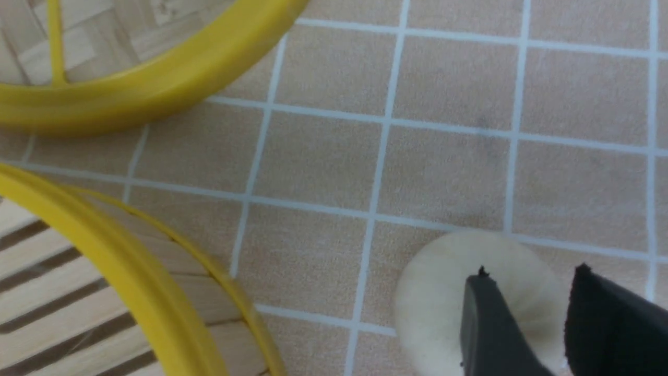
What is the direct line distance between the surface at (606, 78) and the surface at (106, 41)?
0.186 m
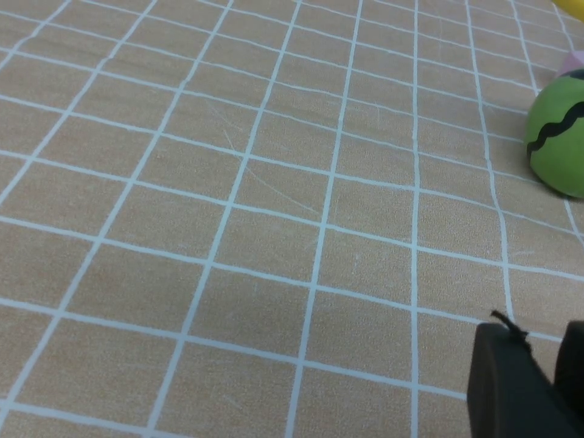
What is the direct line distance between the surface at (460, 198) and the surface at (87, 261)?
0.197 m
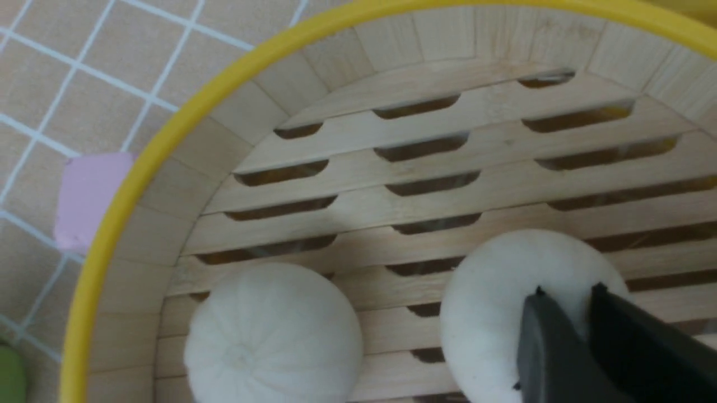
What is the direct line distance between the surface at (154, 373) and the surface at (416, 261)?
0.098 m
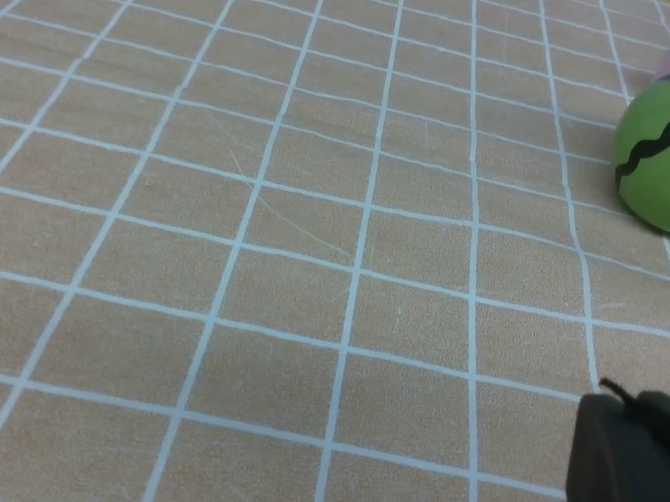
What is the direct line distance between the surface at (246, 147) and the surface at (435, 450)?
0.160 m
